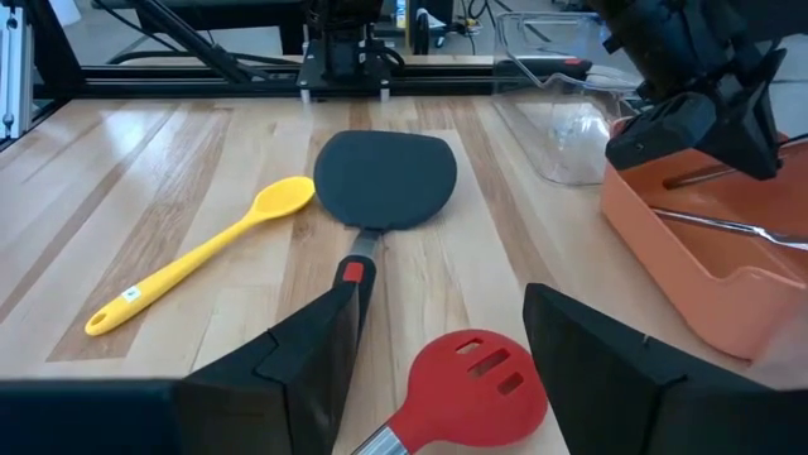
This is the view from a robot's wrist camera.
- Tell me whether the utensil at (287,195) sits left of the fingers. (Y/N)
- Y.
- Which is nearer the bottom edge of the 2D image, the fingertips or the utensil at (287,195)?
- The fingertips.
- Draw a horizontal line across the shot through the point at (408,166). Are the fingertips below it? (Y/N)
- Y.
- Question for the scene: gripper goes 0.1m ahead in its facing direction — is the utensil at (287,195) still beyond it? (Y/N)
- Y.
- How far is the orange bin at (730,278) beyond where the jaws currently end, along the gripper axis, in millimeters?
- Roughly 114mm.
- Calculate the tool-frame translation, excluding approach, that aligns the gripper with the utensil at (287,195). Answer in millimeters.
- 115mm left / 44mm down.
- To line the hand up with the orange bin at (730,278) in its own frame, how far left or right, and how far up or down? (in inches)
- 6.9in right / 2.1in down.
